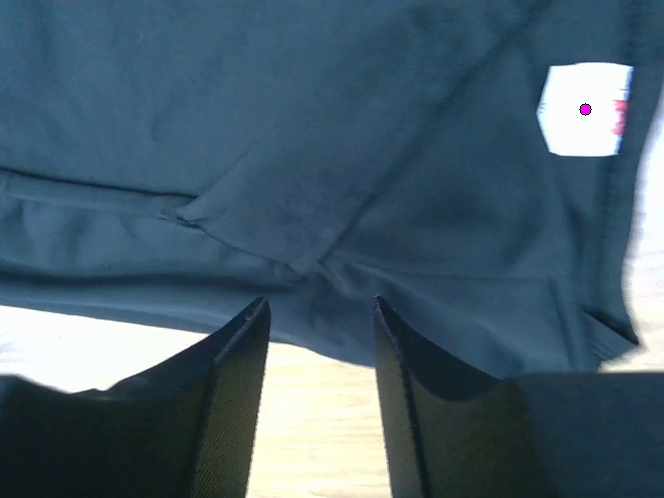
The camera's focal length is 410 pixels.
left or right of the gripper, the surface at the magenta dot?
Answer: right
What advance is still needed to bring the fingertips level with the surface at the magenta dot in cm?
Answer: 4.9 cm
